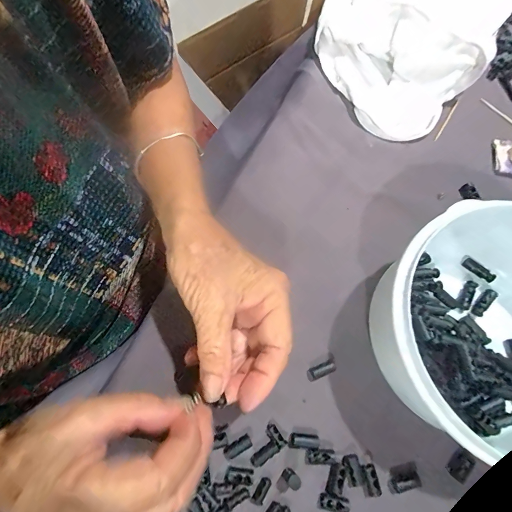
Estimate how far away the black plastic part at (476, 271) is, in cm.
27.8
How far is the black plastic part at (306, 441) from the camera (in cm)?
24.1
